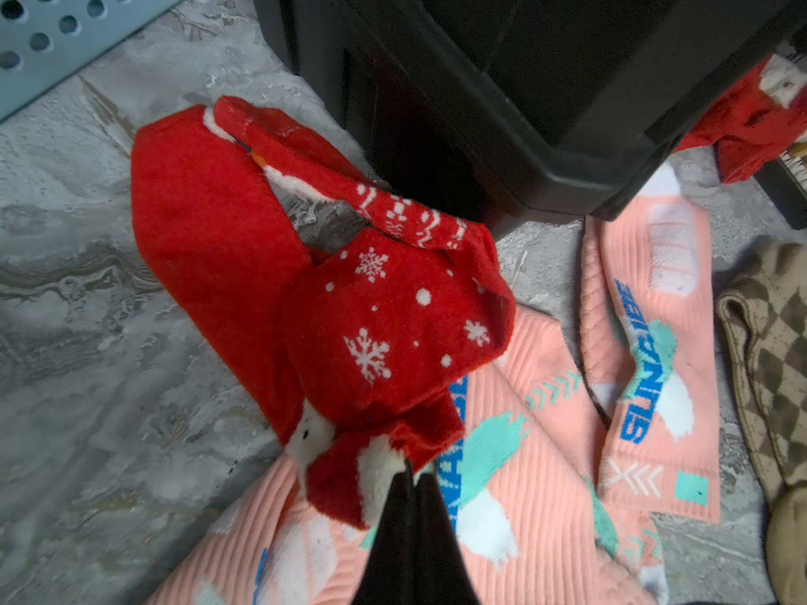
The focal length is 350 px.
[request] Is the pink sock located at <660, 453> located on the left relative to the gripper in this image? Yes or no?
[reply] No
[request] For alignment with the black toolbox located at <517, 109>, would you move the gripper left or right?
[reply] Right
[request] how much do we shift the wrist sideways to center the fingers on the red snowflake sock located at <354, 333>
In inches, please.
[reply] Left: 1.1 inches
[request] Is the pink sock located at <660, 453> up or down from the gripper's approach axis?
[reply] Down
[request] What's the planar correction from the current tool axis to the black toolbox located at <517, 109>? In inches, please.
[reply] Right: 1.2 inches, then up: 3.4 inches
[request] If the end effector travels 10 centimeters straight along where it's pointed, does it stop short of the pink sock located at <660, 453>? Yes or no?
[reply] No
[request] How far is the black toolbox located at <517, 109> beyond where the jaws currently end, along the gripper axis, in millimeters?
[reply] Approx. 53 millimeters
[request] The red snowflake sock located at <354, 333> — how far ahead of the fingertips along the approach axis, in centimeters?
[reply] Approx. 6.4 centimeters
